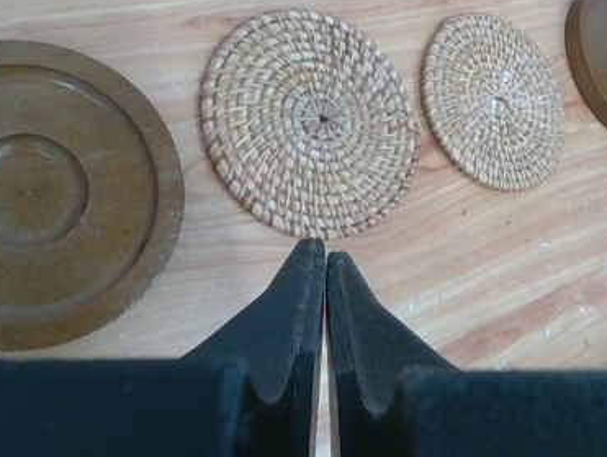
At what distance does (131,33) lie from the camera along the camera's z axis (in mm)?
258

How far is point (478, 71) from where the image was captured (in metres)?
0.330

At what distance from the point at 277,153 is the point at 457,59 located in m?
0.118

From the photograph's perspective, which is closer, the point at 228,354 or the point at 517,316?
the point at 228,354

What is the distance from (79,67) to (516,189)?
0.217 meters

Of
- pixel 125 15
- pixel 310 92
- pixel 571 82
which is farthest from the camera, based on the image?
pixel 571 82

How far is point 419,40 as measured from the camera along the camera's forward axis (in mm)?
323

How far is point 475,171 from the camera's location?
1.035 feet

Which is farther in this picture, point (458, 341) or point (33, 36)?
point (458, 341)

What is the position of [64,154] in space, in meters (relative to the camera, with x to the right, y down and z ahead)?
(-0.087, -0.027, 0.234)

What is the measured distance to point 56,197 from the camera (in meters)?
0.231

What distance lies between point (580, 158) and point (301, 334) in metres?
0.318

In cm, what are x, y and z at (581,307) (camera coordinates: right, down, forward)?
(14.9, 4.2, 34.0)

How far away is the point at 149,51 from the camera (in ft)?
0.854

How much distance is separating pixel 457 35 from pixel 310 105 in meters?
0.100

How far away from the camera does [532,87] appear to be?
0.345 meters

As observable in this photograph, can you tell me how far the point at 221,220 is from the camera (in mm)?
263

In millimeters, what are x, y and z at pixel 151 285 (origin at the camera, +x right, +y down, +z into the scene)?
(-56, 21, 240)

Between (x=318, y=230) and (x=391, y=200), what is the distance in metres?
0.041

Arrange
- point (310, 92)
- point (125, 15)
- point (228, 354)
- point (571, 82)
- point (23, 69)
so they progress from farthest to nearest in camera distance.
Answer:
1. point (571, 82)
2. point (310, 92)
3. point (125, 15)
4. point (23, 69)
5. point (228, 354)

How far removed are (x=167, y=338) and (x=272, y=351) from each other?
16.9cm

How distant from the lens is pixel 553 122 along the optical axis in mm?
346
